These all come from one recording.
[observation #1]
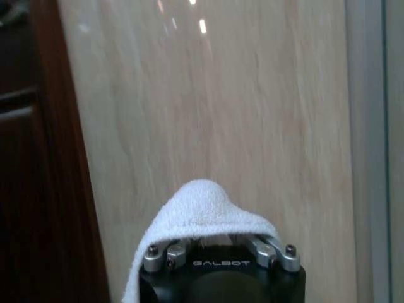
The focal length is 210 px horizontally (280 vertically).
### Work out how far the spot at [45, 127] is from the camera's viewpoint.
509 mm

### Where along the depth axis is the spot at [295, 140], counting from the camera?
344 mm

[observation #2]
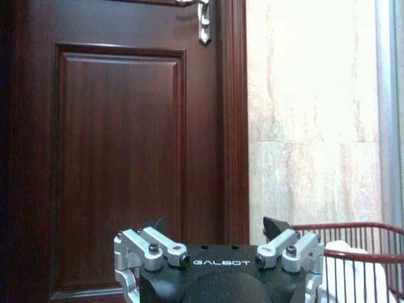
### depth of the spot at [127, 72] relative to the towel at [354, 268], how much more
292 mm

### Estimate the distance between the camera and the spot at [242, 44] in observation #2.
662 mm

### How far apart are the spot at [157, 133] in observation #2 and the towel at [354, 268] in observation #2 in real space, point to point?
614 mm

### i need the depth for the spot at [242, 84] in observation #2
655 mm

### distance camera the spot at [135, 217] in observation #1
404 mm

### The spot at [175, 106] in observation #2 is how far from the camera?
739 mm

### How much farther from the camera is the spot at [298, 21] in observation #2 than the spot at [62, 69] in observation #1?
336 mm

